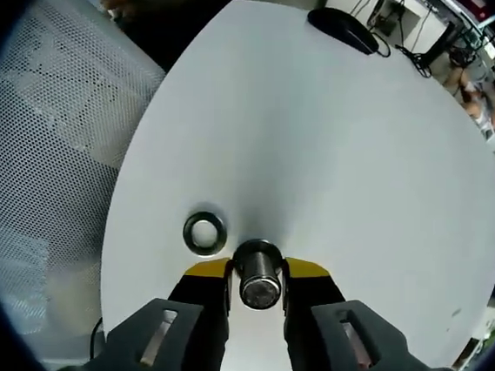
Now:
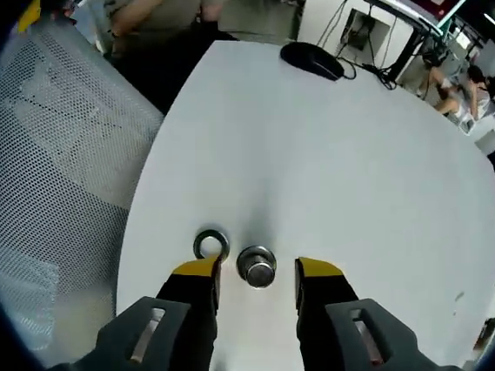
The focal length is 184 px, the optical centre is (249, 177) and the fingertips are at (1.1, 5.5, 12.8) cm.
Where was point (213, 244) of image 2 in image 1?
[207, 229]
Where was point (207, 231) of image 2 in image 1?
[201, 213]
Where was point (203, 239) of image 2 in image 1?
[196, 222]
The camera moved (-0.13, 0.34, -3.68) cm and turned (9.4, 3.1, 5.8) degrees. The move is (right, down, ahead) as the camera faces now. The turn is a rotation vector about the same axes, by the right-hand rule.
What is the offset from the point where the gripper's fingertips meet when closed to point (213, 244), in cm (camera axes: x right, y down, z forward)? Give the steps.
In image 1: (207, 229)
Lens distortion: small
Without the rotation = (207, 229) rotated by (-9.4, -3.1, -5.8) degrees = (201, 269)
Shift in y = 269 − 244 = 25 px
Pixels from centre = 269 − 177 = 92 px
Depth = (focal length × move down − pixels from centre × move ahead) / shift = (184 × 0.34 − 92 × (-3.68)) / 25 = (62.56 − (-338.56)) / 25 = 401.12 / 25 = 16.0 cm
Right of the camera ≈ -3.4 cm
Down from the camera ≈ 6.2 cm
From the fingertips = (right, down, depth) − fingertips = (-3.4, 6.2, 16.0) − (1.1, 5.5, 12.8) = (-4.5, 0.7, 3.2) cm
Between the fingers? no
